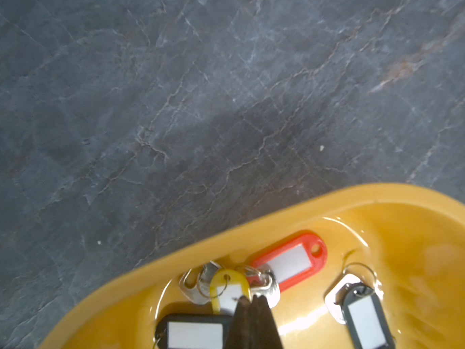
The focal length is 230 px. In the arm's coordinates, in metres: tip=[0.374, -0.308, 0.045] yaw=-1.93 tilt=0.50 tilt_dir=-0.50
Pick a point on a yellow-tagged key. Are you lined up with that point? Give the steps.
Yellow-tagged key: at (229, 283)
Where the gripper would land: (247, 277)
Error right in the image ≈ -0.010 m
Error up in the image ≈ -0.003 m
Image right, in the arm's axes = (cos(yaw), sin(yaw)) = (cos(-1.93), sin(-1.93)) = (-0.352, -0.936)
Image up, in the arm's axes = (-sin(yaw), cos(yaw)) = (0.936, -0.352)
Move = error right × image right + error up × image up = -0.010 × (-0.352, -0.936) + (-0.003) × (0.936, -0.352) = (0.001, 0.010) m
Target = tip + move = (0.374, -0.308) + (0.001, 0.010) = (0.375, -0.298) m
Length of the move = √(0.001² + 0.010²) = 0.010 m
Lined up (within 0.02 m)? 0.010 < 0.02, so yes
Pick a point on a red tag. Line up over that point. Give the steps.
Red tag: at (297, 260)
Where the gripper would land: (247, 277)
Error right in the image ≈ 0.028 m
Error up in the image ≈ 0.007 m
Image right, in the arm's axes = (cos(yaw), sin(yaw)) = (cos(-1.93), sin(-1.93)) = (-0.352, -0.936)
Image up, in the arm's axes = (-sin(yaw), cos(yaw)) = (0.936, -0.352)
Move = error right × image right + error up × image up = 0.028 × (-0.352, -0.936) + 0.007 × (0.936, -0.352) = (-0.003, -0.029) m
Target = tip + move = (0.374, -0.308) + (-0.003, -0.029) = (0.371, -0.337) m
Length of the move = √((-0.003)² + (-0.029)²) = 0.029 m
Already lined up (within 0.02 m)? 0.029 ≥ 0.02, so no
